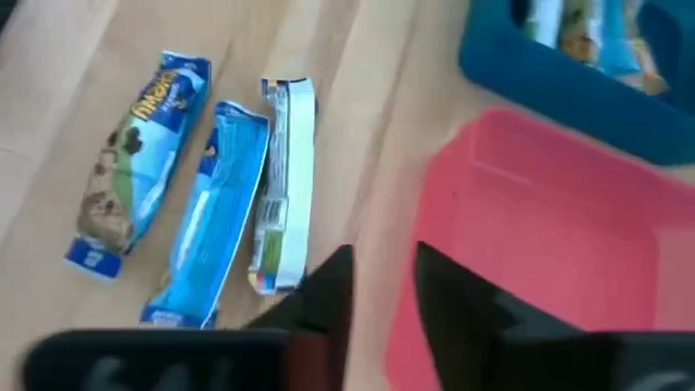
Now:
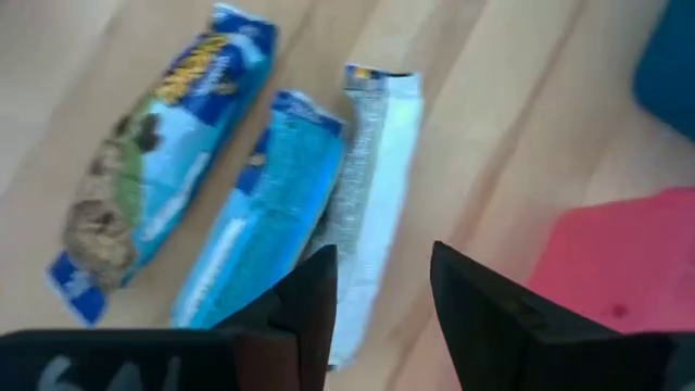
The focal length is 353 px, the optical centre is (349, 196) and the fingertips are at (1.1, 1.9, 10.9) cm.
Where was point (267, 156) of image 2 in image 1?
[217, 147]
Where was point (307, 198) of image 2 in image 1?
[250, 169]
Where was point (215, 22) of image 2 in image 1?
[164, 64]
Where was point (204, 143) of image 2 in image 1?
[172, 144]
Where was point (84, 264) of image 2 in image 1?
[98, 238]
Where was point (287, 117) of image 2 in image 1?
[226, 118]
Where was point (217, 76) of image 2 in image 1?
[173, 97]
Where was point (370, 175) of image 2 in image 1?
[288, 146]
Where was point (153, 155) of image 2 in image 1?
[138, 156]
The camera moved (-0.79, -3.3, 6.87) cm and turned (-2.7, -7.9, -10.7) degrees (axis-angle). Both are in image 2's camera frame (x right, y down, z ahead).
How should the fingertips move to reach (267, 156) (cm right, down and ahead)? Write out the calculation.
Same point in image 1: (217, 147)
Lens distortion: small
Corrected for the turn = (217, 147) rotated by (2.7, 7.9, 10.7) degrees = (281, 114)
Parallax in y = 114 − 156 = -42 px
Pixels from centre = 114 − 196 = -82 px
Depth = (focal length × move down − pixels from centre × move ahead) / parallax = (353 × (-3.3) − (-82) × 6.87) / (-42) = (-1164.9 − (-563.34)) / (-42) = -601.56 / (-42) = 14.3 cm
Right of the camera = (x − centre x) × depth / focal length = (267 − 349) × 14.3 / 353 = -3.3 cm
Down from the camera = (y − centre y) × depth / focal length = (156 − 196) × 14.3 / 353 = -1.6 cm
From the fingertips = (right, down, depth) − fingertips = (-3.3, -1.6, 14.3) − (1.1, 1.9, 10.9) = (-4.4, -3.5, 3.4) cm
Is that point where the fingertips would close? no
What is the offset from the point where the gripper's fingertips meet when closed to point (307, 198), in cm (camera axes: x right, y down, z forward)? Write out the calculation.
Same point in image 1: (250, 169)
Lens distortion: small
Corrected for the turn = (250, 169) rotated by (2.7, 7.9, 10.7) degrees = (308, 140)
Parallax in y = 140 − 198 = -58 px
Pixels from centre = 140 − 196 = -56 px
Depth = (focal length × move down − pixels from centre × move ahead) / parallax = (353 × (-3.3) − (-56) × 6.87) / (-58) = (-1164.9 − (-384.72)) / (-58) = -780.18 / (-58) = 13.5 cm
Right of the camera = (x − centre x) × depth / focal length = (307 − 349) × 13.5 / 353 = -1.6 cm
Down from the camera = (y − centre y) × depth / focal length = (198 − 196) × 13.5 / 353 = 0.1 cm
From the fingertips = (right, down, depth) − fingertips = (-1.6, 0.1, 13.5) − (1.1, 1.9, 10.9) = (-2.7, -1.8, 2.6) cm
Is that point where the fingertips would close? no
